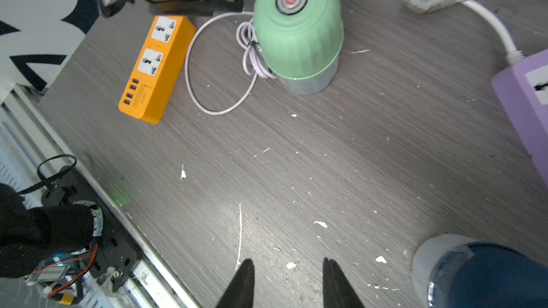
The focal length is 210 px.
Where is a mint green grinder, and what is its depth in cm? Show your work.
Position in the image: (298, 19)
Opposite edges: (256, 36), (342, 24)
Size in the image = √((342 - 256)² + (36 - 24)²) = 87 px
Real size ≈ 7.7 cm
Distance from the camera = focal length · real size / size in the image = 210 · 7.7 / 87 = 18.6 cm
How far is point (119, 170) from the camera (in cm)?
33.5
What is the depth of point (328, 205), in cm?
26.2
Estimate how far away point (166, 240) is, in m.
0.302
